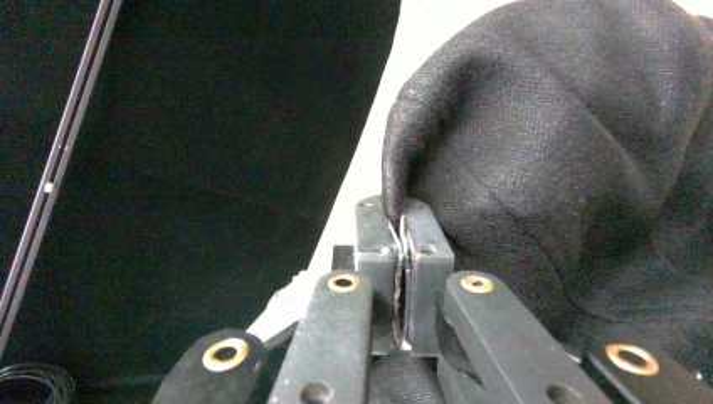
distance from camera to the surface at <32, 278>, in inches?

37.5 in, roughly.

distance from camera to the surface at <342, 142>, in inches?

51.9 in, roughly.

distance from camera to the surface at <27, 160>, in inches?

33.3 in, roughly.

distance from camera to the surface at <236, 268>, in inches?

50.4 in, roughly.

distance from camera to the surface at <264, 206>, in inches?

49.1 in, roughly.

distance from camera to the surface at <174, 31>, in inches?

36.5 in, roughly.

